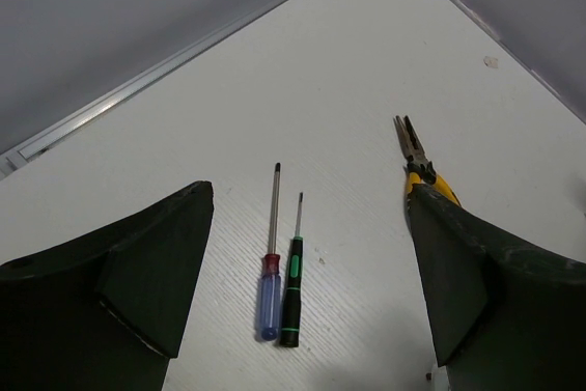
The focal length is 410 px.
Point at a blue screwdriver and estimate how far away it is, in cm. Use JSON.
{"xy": [271, 282], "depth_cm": 36.6}
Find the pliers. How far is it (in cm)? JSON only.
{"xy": [420, 168], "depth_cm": 48.6}
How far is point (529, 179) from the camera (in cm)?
56.2
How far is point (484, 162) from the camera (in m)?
0.545
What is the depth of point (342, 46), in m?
0.546
